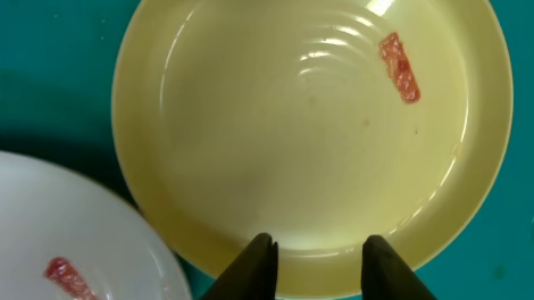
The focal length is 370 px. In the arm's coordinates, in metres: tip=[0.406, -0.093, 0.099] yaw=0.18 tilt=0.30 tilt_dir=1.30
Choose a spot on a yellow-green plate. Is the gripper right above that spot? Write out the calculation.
Yellow-green plate: at (295, 121)
Going straight down, the gripper lands at: (292, 148)
Offset right in the image ≈ 0.002 m
Offset up in the image ≈ 0.015 m
Image right, in the arm's axes = (cos(yaw), sin(yaw)) = (cos(0.18), sin(0.18)) = (0.984, 0.179)
Image up, in the arm's axes = (-sin(yaw), cos(yaw)) = (-0.179, 0.984)
Move = offset right · image right + offset up · image up = 0.002 · (0.984, 0.179) + 0.015 · (-0.179, 0.984) = (-0.001, 0.015) m
Goal = tip + move = (0.406, -0.093) + (-0.001, 0.015) = (0.405, -0.078) m
Length of the move = √((-0.001)² + 0.015²) = 0.015 m
Lined up (within 0.02 m)? 0.015 < 0.02, so yes
